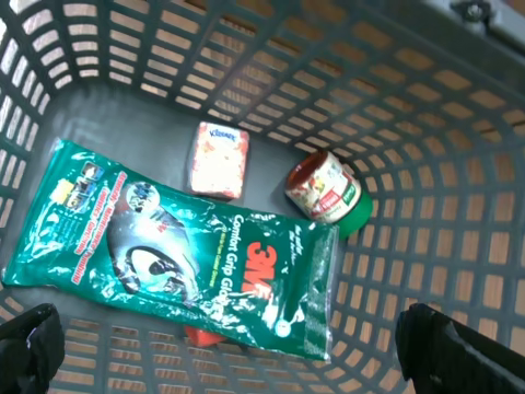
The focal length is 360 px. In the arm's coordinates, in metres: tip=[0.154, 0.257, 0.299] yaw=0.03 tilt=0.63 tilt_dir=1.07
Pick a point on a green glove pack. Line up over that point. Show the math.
Green glove pack: at (179, 257)
Where the gripper would land: (139, 252)
Gap right in the picture: about 0.036 m
Gap up in the picture: about -0.005 m
Picture right, in the arm's axes = (cos(yaw), sin(yaw)) = (cos(0.03), sin(0.03)) = (1.000, 0.030)
Picture up, in the arm's axes = (-sin(yaw), cos(yaw)) = (-0.030, 1.000)
Move = gap right * picture right + gap up * picture up = 0.036 * (1.000, 0.030) + (-0.005) * (-0.030, 1.000) = (0.036, -0.004) m
Goal = tip + move = (0.154, 0.257) + (0.036, -0.004) = (0.190, 0.253) m
Length of the move = sqrt(0.036^2 + (-0.004)^2) = 0.036 m
Lined up to begin with (within 0.02 m)? 0.036 >= 0.02, so no
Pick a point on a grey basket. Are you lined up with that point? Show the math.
Grey basket: at (453, 130)
Where the gripper would land: (139, 252)
Gap right in the picture: about 0.244 m
Gap up in the picture: about 0.109 m
Picture right, in the arm's axes = (cos(yaw), sin(yaw)) = (cos(0.03), sin(0.03)) = (1.000, 0.030)
Picture up, in the arm's axes = (-sin(yaw), cos(yaw)) = (-0.030, 1.000)
Move = gap right * picture right + gap up * picture up = 0.244 * (1.000, 0.030) + 0.109 * (-0.030, 1.000) = (0.241, 0.116) m
Goal = tip + move = (0.154, 0.257) + (0.241, 0.116) = (0.395, 0.373) m
Length of the move = sqrt(0.241^2 + 0.116^2) = 0.267 m
Lined up (within 0.02 m)? 0.267 >= 0.02, so no
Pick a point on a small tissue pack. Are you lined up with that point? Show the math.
Small tissue pack: at (217, 159)
Where the gripper would land: (139, 252)
Gap right in the picture: about 0.076 m
Gap up in the picture: about 0.095 m
Picture right, in the arm's axes = (cos(yaw), sin(yaw)) = (cos(0.03), sin(0.03)) = (1.000, 0.030)
Picture up, in the arm's axes = (-sin(yaw), cos(yaw)) = (-0.030, 1.000)
Move = gap right * picture right + gap up * picture up = 0.076 * (1.000, 0.030) + 0.095 * (-0.030, 1.000) = (0.073, 0.097) m
Goal = tip + move = (0.154, 0.257) + (0.073, 0.097) = (0.227, 0.354) m
Length of the move = sqrt(0.073^2 + 0.097^2) = 0.121 m
Lined up (within 0.02 m)? 0.121 >= 0.02, so no
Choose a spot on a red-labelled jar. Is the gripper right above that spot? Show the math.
Red-labelled jar: at (324, 192)
Where the gripper would land: (139, 252)
Gap right in the picture: about 0.181 m
Gap up in the picture: about 0.062 m
Picture right, in the arm's axes = (cos(yaw), sin(yaw)) = (cos(0.03), sin(0.03)) = (1.000, 0.030)
Picture up, in the arm's axes = (-sin(yaw), cos(yaw)) = (-0.030, 1.000)
Move = gap right * picture right + gap up * picture up = 0.181 * (1.000, 0.030) + 0.062 * (-0.030, 1.000) = (0.179, 0.067) m
Goal = tip + move = (0.154, 0.257) + (0.179, 0.067) = (0.333, 0.324) m
Length of the move = sqrt(0.179^2 + 0.067^2) = 0.191 m
Lined up (within 0.02 m)? 0.191 >= 0.02, so no
